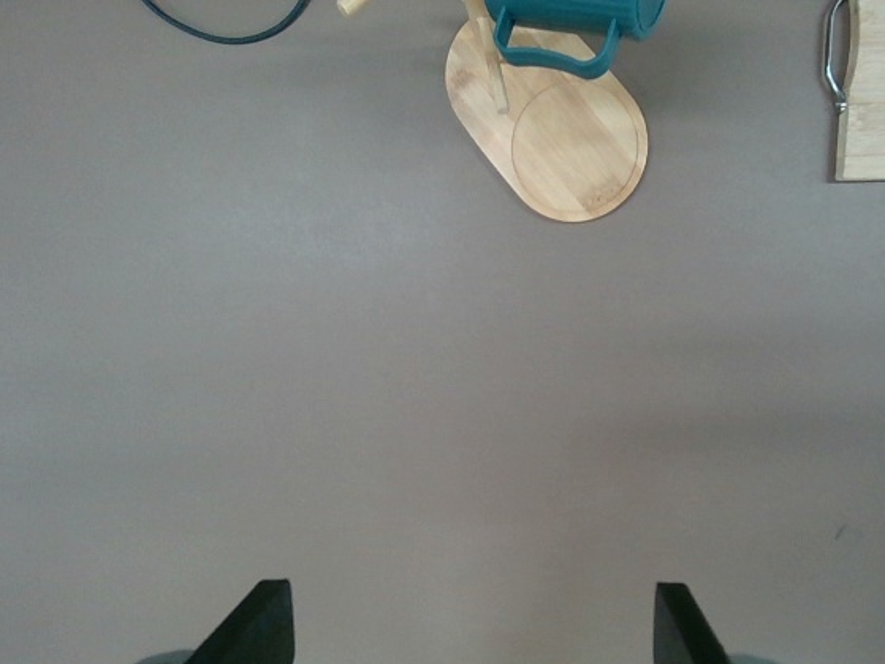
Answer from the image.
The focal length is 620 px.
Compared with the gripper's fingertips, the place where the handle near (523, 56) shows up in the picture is higher.
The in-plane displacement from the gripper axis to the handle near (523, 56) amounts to 17 millimeters right and 242 millimeters up.
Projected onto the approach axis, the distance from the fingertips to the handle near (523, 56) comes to 225 millimeters.
